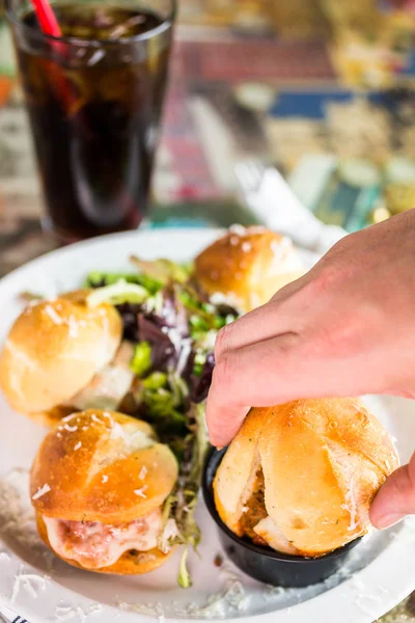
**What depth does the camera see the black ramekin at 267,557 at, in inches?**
Roughly 16.6 in.

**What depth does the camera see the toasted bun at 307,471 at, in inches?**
Roughly 15.9 in.

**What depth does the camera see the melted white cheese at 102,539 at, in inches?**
Roughly 16.8 in.

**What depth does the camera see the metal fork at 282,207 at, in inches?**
Roughly 25.0 in.

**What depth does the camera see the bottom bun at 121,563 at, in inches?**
Roughly 17.0 in.

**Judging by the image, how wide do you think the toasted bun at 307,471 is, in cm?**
Roughly 6.5 cm.

